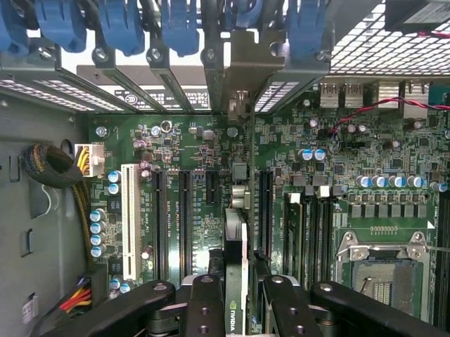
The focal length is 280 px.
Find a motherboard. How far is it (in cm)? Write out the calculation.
Pixel: (341, 210)
Endpoints: (92, 190), (438, 216)
Span in pixels = √((438 − 92)² + (216 − 190)²) = 347 px
True span ≈ 27.4 cm
Distance = focal length × true span / span in pixels = 280 × 27.4 / 347 = 22.1 cm
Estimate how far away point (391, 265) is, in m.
0.218
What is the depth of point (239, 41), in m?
0.101
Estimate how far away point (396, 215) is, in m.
0.211
